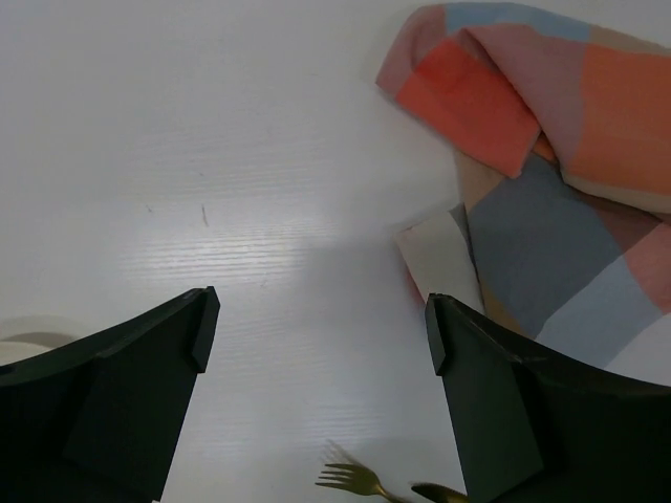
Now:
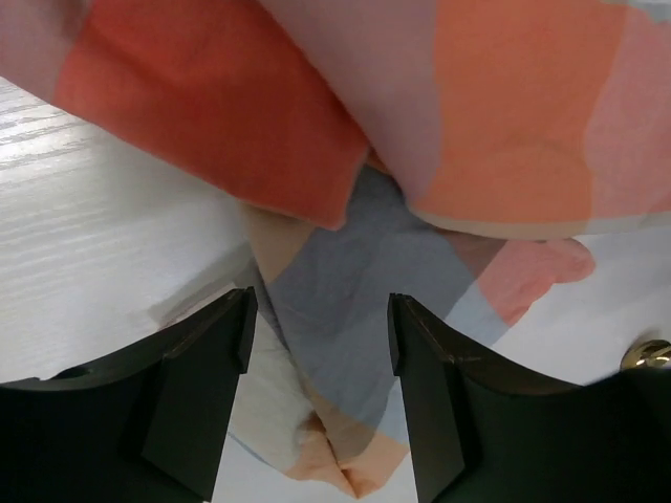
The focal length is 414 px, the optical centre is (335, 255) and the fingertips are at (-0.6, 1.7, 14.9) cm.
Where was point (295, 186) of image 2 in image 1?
[495, 146]
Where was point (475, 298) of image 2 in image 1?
[623, 272]
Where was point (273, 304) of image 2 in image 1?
[468, 224]
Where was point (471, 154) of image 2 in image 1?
[606, 138]
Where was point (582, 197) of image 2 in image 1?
out of view
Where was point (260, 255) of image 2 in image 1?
[467, 191]
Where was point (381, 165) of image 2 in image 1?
[546, 151]
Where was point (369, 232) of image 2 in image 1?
[537, 192]
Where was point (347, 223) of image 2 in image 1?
[522, 176]
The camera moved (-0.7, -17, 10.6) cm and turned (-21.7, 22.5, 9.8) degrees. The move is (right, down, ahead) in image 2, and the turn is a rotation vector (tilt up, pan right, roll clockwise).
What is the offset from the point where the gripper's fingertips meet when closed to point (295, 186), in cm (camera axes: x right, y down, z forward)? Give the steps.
Same point in image 1: (495, 146)
Lens distortion: small
With the camera's turn undone = (495, 146) rotated by (21.7, -22.5, -9.8) degrees = (300, -53)
Parallax in y = -53 − 186 = -239 px
Pixels from centre = -53 − 255 = -308 px
Depth = (focal length × move down − pixels from centre × move ahead) / parallax = (414 × (-17) − (-308) × 10.6) / (-239) = (-7038 − (-3264.8)) / (-239) = -3773.2 / (-239) = 15.8 cm
Right of the camera = (x − centre x) × depth / focal length = (295 − 335) × 15.8 / 414 = -1.5 cm
Down from the camera = (y − centre y) × depth / focal length = (186 − 255) × 15.8 / 414 = -2.6 cm
From the fingertips = (right, down, depth) − fingertips = (-1.5, -2.6, 15.8) − (-0.6, 1.7, 14.9) = (-0.9, -4.3, 0.9) cm
If I closed now, would that point be between the fingertips? no
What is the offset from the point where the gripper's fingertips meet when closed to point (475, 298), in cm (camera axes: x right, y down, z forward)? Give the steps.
Same point in image 1: (623, 272)
Lens distortion: small
With the camera's turn undone = (623, 272) rotated by (21.7, -22.5, -9.8) degrees = (422, 86)
Parallax in y = 86 − 298 = -212 px
Pixels from centre = 86 − 255 = -169 px
Depth = (focal length × move down − pixels from centre × move ahead) / parallax = (414 × (-17) − (-169) × 10.6) / (-212) = (-7038 − (-1791.4)) / (-212) = -5246.6 / (-212) = 24.7 cm
Right of the camera = (x − centre x) × depth / focal length = (475 − 335) × 24.7 / 414 = 8.4 cm
Down from the camera = (y − centre y) × depth / focal length = (298 − 255) × 24.7 / 414 = 2.6 cm
From the fingertips = (right, down, depth) − fingertips = (8.4, 2.6, 24.7) − (-0.6, 1.7, 14.9) = (9.0, 0.9, 9.8) cm
If I closed now, would that point be between the fingertips? no
